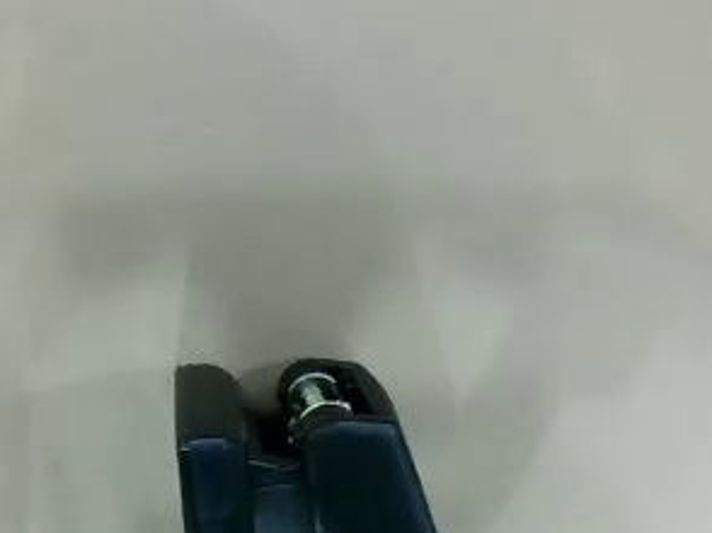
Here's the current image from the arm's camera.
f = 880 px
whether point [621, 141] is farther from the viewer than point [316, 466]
Yes.

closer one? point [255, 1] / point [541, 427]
Point [255, 1].

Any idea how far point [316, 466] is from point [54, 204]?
Roughly 6.0cm.

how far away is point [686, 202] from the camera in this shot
Roughly 14.8cm.

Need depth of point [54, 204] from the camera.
Roughly 13.6cm.

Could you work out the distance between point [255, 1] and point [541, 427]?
Roughly 8.7cm.

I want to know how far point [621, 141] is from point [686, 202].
Roughly 1.7cm.

